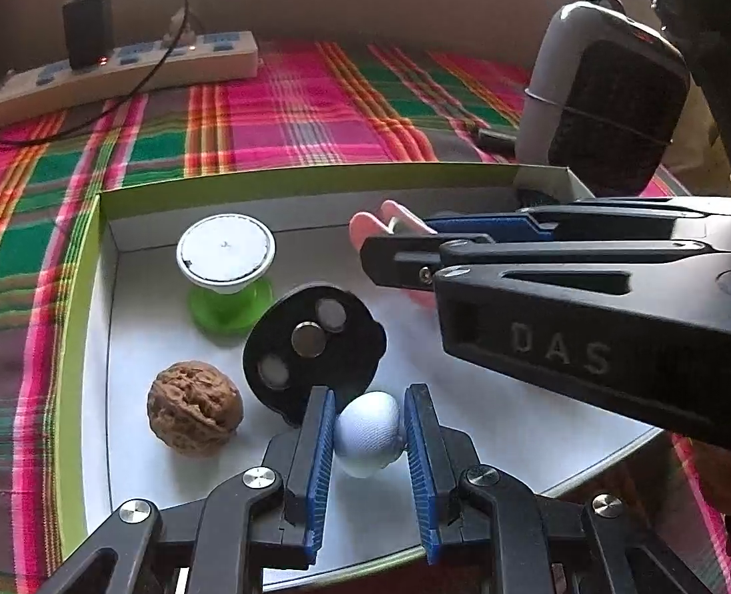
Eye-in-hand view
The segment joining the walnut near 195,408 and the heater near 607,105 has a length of 26.7 centimeters.
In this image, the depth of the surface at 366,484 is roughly 12.2 centimeters.
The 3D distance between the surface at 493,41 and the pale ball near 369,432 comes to 55.5 centimeters.
